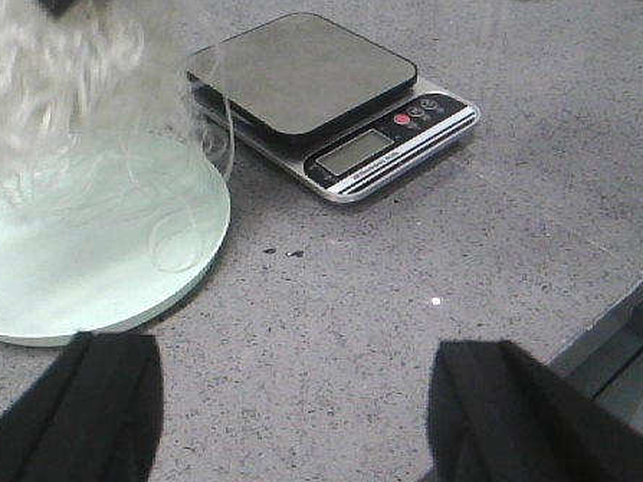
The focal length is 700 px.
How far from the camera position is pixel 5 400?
35.7cm

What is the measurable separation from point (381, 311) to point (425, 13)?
14.73 inches

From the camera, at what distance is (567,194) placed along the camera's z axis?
470 millimetres

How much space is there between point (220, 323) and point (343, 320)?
6.8 cm

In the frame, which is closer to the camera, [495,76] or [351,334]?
[351,334]

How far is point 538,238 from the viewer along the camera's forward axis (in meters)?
0.440

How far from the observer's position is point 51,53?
0.318 meters

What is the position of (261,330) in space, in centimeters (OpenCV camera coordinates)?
(-3.3, 4.9, 38.8)

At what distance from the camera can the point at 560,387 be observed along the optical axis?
9.4cm

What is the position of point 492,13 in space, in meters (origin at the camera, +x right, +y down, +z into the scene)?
(0.160, -0.213, 0.662)

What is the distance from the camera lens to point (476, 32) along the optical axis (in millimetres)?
637

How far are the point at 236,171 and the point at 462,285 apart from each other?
0.176m

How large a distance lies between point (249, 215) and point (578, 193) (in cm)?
21.7

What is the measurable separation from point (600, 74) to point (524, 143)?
0.124m

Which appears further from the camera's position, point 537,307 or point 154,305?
point 537,307

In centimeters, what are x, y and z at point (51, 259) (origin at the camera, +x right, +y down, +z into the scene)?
(-16.3, 1.1, 42.3)

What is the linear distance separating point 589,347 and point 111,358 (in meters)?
0.348

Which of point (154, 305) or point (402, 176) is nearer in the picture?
point (154, 305)

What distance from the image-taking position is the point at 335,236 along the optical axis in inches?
17.37

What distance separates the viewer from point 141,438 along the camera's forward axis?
100 mm

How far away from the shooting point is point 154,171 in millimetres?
468

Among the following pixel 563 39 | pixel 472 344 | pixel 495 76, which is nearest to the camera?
pixel 472 344

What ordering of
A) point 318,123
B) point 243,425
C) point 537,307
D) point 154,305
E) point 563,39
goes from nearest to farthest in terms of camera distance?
point 243,425, point 154,305, point 537,307, point 318,123, point 563,39
